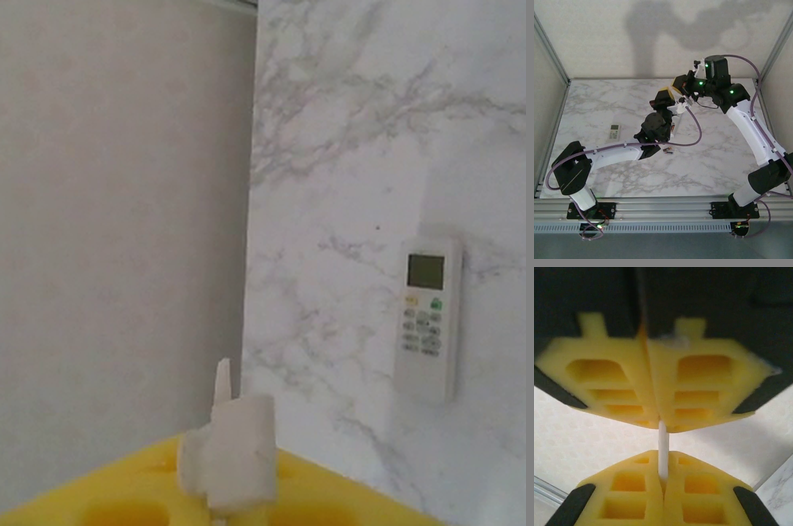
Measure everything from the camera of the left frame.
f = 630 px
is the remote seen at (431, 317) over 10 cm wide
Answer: No.
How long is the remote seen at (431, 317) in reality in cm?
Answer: 13.1 cm.
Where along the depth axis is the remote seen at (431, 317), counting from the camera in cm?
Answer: 49.8 cm.
